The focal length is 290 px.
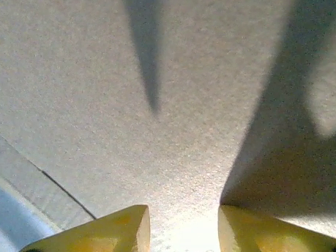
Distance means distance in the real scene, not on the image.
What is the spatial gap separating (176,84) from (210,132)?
0.016 meters

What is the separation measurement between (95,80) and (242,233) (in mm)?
61

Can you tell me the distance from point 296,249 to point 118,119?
0.063 meters

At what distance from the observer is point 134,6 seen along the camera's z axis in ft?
0.221

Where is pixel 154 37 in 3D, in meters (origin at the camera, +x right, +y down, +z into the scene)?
(-0.003, -0.022, 0.069)

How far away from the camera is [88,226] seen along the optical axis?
7.7 cm

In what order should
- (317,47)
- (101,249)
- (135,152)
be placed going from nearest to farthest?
(317,47) → (101,249) → (135,152)

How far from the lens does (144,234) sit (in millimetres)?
83

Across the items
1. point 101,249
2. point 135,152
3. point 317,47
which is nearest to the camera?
point 317,47

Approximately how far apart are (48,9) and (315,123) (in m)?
0.078

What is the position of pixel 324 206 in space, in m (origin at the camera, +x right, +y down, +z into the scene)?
(0.040, 0.021, 0.073)

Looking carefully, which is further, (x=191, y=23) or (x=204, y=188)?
(x=204, y=188)

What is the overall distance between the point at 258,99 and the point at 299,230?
1.37 inches

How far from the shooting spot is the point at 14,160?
178 millimetres

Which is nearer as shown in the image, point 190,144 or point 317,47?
point 317,47

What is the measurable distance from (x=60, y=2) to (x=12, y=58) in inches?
1.67

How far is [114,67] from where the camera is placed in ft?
0.270

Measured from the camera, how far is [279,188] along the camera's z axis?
0.076 meters

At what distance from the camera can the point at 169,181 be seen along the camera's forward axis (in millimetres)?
101

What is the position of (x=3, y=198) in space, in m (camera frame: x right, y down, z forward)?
(-0.146, 0.065, 0.263)

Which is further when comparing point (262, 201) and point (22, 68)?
point (22, 68)

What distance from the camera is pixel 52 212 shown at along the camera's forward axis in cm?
20.0

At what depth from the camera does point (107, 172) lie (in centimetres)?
12.1
